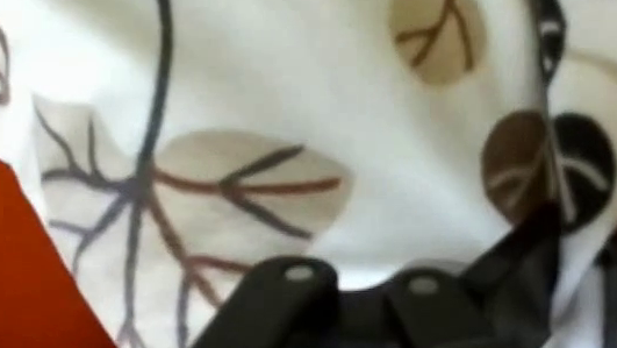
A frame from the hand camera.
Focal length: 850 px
What's the distance from my viewpoint to the spot at x=264, y=97? -> Close to 16.0cm.
Where along the depth axis is the spot at x=494, y=324, counting from the camera? -> Close to 12.4cm.
How far is the spot at x=371, y=70 from the spot at x=439, y=111? -> Somewhere around 1.5cm.
